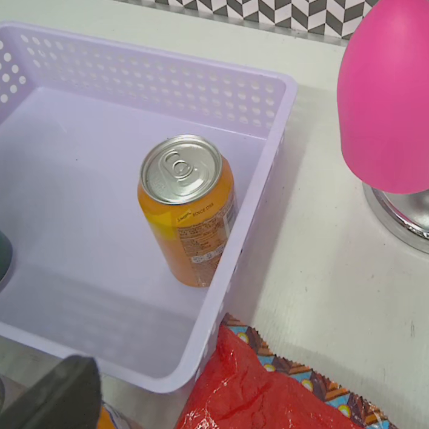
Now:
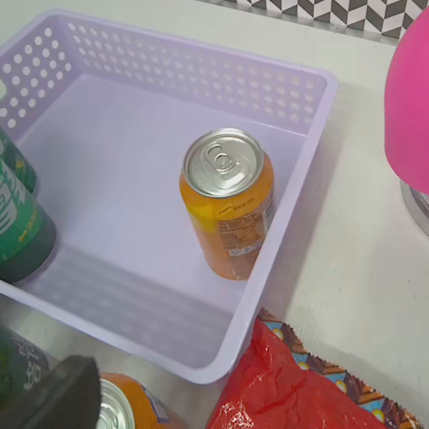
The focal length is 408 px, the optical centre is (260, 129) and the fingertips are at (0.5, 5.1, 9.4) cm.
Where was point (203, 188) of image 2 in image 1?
[161, 195]
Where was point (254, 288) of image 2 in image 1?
[216, 293]
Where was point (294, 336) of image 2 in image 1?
[260, 339]
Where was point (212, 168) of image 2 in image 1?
[170, 175]
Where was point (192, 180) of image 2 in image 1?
[150, 189]
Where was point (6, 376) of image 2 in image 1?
out of view
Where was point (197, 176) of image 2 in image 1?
[155, 184]
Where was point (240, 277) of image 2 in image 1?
[205, 284]
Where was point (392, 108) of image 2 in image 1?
[344, 109]
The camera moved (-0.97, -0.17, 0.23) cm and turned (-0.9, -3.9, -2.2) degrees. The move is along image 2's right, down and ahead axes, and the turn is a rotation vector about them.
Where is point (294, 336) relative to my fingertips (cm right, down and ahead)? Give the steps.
In image 1: (260, 339)
Lens distortion: small
Without the rotation = (260, 339) rotated by (0.9, 3.9, 2.2) degrees = (280, 332)
Parallax in x = 280 - 294 = -14 px
Pixels from centre = 280 - 260 = 20 px
Depth = (focal length * move right - pixels from centre * move ahead) / parallax = (408 * (-0.97) - 20 * 0.23) / (-14) = (-395.76 - 4.6) / (-14) = -400.36 / (-14) = 28.6 cm
Right of the camera: about 2.3 cm
Down from the camera: about 13.6 cm
From the fingertips = (right, down, depth) - fingertips = (2.3, 13.6, 28.6) - (0.5, 5.1, 9.4) = (1.8, 8.5, 19.2) cm
If I closed now, would that point be between the fingertips? no
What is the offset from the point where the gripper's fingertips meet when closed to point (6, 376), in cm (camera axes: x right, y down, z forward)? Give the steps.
In image 1: out of view, so can't triangulate
Depth by eye: about 21.2 cm
Right of the camera: about -13.4 cm
Down from the camera: about 12.0 cm
From the fingertips = (right, down, depth) - fingertips = (-13.4, 12.0, 21.2) - (0.5, 5.1, 9.4) = (-13.9, 6.9, 11.8) cm
If I closed now, would that point be between the fingertips? no
